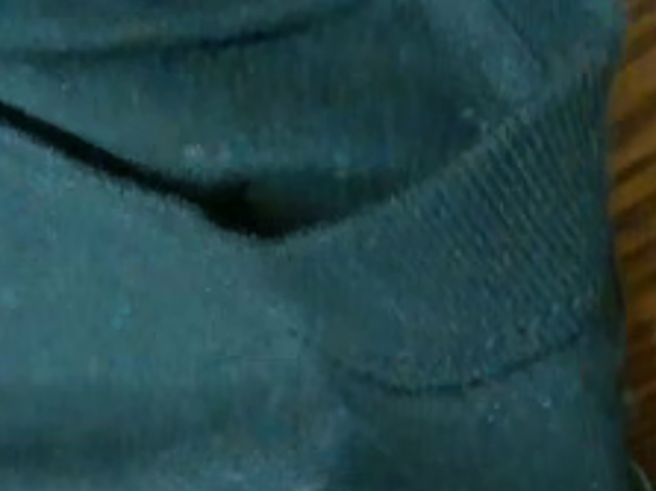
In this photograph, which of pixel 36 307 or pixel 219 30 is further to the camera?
pixel 36 307

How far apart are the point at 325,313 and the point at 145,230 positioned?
3.0cm

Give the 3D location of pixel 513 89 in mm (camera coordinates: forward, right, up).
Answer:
(110, 22, 18)

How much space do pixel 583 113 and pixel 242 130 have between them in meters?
0.044

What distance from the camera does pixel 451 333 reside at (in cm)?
11.5

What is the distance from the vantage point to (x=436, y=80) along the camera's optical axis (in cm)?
11.5

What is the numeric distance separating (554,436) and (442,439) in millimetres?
15

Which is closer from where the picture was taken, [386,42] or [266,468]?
[386,42]

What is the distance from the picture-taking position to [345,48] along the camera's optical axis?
11.9 cm

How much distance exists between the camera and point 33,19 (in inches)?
5.28

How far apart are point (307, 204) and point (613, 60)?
0.043m

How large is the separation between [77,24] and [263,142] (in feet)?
0.096

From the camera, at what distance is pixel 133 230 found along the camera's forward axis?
0.453 feet

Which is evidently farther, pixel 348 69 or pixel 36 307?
pixel 36 307

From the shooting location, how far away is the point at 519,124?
104 millimetres

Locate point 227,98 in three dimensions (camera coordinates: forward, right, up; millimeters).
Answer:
(126, -12, 18)

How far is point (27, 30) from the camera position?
13.5 centimetres

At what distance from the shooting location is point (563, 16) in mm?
106

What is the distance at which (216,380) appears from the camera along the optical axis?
143mm

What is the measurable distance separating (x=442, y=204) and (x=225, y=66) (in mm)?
35

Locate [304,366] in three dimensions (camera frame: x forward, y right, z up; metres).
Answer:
(0.134, -0.003, -0.017)
